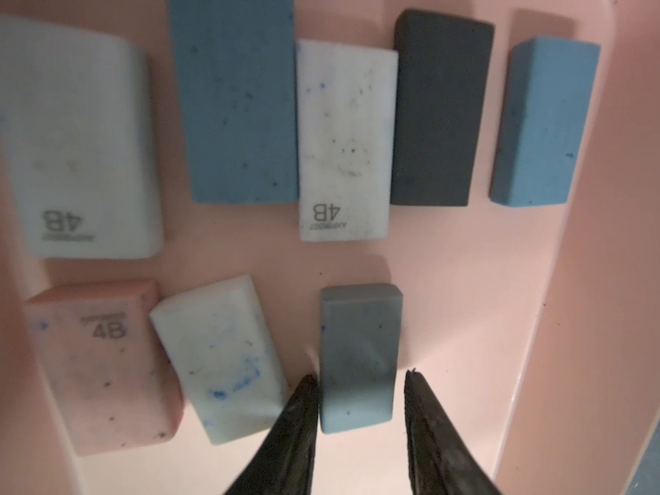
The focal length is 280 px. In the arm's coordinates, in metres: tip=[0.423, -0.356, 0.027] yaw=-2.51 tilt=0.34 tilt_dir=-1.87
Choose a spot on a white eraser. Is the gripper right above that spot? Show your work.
White eraser: at (220, 355)
Where the gripper would land: (361, 393)
Gap right in the picture ~ -0.042 m
Gap up in the picture ~ 0.024 m
Picture right, in the arm's axes = (cos(yaw), sin(yaw)) = (cos(-2.51), sin(-2.51)) = (-0.807, -0.590)
Picture up, in the arm's axes = (-sin(yaw), cos(yaw)) = (0.590, -0.807)
Move = gap right * picture right + gap up * picture up = -0.042 * (-0.807, -0.590) + 0.024 * (0.590, -0.807) = (0.048, 0.005) m
Goal = tip + move = (0.423, -0.356) + (0.048, 0.005) = (0.471, -0.351) m
Distance to move = sqrt(0.048**2 + 0.005**2) = 0.048 m
Lined up (within 0.02 m)? 0.048 >= 0.02, so no
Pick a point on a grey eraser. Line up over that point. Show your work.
Grey eraser: at (359, 338)
Where the gripper would land: (361, 393)
Gap right in the picture ~ -0.004 m
Gap up in the picture ~ 0.027 m
Picture right, in the arm's axes = (cos(yaw), sin(yaw)) = (cos(-2.51), sin(-2.51)) = (-0.807, -0.590)
Picture up, in the arm's axes = (-sin(yaw), cos(yaw)) = (0.590, -0.807)
Move = gap right * picture right + gap up * picture up = -0.004 * (-0.807, -0.590) + 0.027 * (0.590, -0.807) = (0.019, -0.019) m
Goal = tip + move = (0.423, -0.356) + (0.019, -0.019) = (0.442, -0.375) m
Distance to move = sqrt(0.019**2 + (-0.019)**2) = 0.027 m
Lined up before the move (within 0.02 m)? 0.027 >= 0.02, so no
